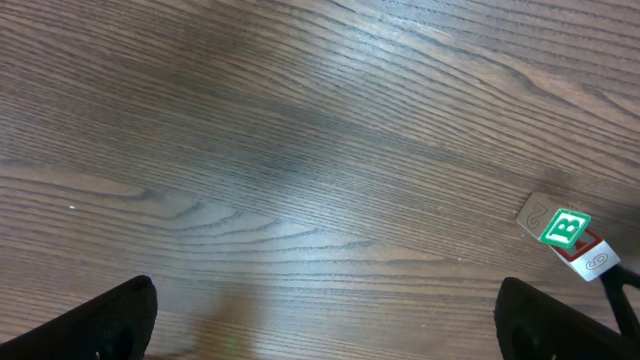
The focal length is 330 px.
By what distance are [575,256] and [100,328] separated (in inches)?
11.99

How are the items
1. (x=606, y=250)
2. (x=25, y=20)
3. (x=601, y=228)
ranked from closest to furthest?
(x=25, y=20) → (x=606, y=250) → (x=601, y=228)

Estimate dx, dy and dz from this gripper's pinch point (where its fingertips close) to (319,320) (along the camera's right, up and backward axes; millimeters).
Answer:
(-1, -99, -212)

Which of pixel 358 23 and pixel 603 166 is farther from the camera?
pixel 603 166

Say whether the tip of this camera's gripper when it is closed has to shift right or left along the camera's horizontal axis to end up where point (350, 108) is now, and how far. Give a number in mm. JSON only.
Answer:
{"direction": "right", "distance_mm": 21}

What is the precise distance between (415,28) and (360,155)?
91 mm

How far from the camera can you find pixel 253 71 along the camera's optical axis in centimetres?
21.2

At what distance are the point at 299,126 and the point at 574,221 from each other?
215mm

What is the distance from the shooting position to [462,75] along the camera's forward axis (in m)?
0.220

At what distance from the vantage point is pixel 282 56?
0.209 m

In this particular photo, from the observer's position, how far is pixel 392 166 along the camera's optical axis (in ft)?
0.805

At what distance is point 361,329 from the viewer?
1.035 feet

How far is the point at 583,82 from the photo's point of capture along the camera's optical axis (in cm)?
22.7

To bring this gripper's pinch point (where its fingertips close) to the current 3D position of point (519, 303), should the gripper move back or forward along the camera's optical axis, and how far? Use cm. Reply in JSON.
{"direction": "back", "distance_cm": 1.7}

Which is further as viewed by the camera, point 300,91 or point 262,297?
point 262,297

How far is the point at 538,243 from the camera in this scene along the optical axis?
0.284m

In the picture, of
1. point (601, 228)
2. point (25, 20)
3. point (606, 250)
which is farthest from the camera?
point (601, 228)

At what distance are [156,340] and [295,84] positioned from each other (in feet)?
0.901

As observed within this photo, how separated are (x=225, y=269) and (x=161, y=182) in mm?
91

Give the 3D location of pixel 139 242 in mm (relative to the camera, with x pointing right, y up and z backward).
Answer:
(-147, -50, -261)

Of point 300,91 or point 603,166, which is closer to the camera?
point 300,91

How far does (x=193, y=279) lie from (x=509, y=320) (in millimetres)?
258

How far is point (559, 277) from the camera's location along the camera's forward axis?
302 mm

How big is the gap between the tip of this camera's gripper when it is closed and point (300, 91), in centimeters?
15.6

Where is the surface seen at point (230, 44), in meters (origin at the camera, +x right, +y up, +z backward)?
(-0.057, 0.086, -0.204)

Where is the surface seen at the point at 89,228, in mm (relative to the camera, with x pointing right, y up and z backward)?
(-182, -37, -253)

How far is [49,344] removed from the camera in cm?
5.9
